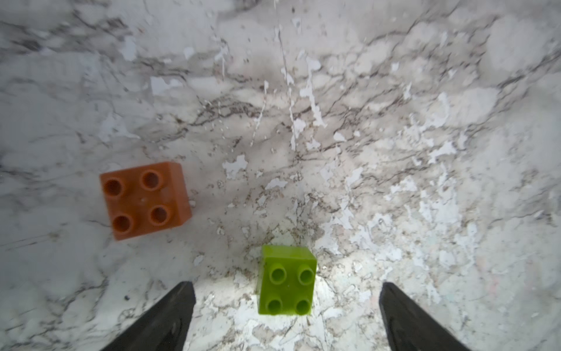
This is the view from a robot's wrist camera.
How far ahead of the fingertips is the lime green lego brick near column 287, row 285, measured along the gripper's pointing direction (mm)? The lime green lego brick near column 287, row 285: 10mm.
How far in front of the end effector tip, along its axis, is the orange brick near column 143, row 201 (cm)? 2.0cm along the approach axis.
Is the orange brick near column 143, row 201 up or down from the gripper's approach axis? Move up.
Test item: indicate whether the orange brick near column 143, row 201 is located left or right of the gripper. left
